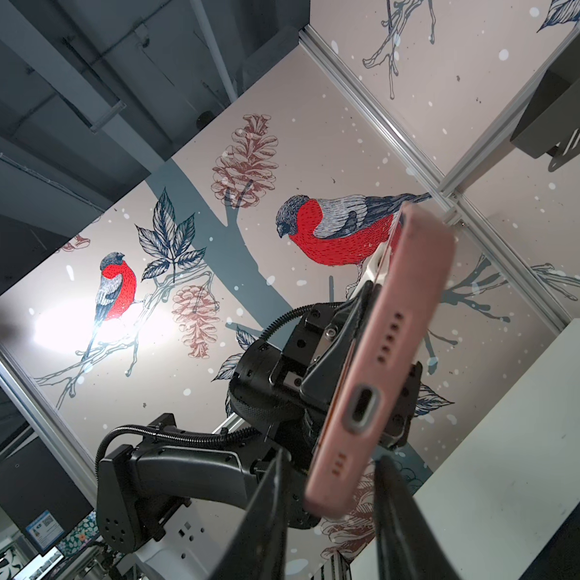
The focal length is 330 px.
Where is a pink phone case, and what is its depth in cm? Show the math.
Position in the image: (391, 326)
Endpoints: (327, 516), (434, 215)
Apparent size = sqrt((434 - 327)^2 + (516 - 215)^2) = 319 px
Real size ≈ 6.7 cm
Depth = focal length * real size / apparent size = 330 * 6.7 / 319 = 6.9 cm
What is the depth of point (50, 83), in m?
1.82
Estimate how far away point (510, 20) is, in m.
0.47
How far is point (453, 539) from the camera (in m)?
0.52
